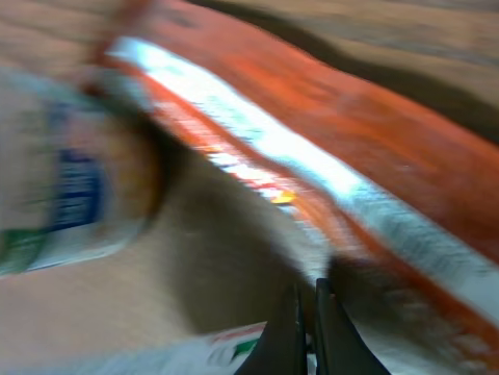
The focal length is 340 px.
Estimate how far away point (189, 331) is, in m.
0.13
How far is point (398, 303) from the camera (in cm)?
9.4
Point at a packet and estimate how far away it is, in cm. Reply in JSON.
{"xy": [426, 206], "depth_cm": 8.6}
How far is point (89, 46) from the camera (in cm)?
14.9
